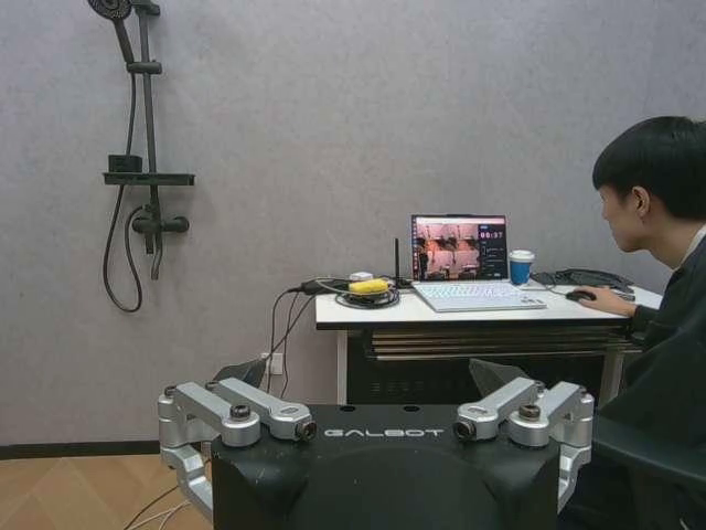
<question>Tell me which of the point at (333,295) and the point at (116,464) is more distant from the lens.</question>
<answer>The point at (116,464)</answer>
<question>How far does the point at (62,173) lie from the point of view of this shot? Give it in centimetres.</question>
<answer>127 cm</answer>
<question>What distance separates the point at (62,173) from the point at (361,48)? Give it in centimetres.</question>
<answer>109 cm</answer>
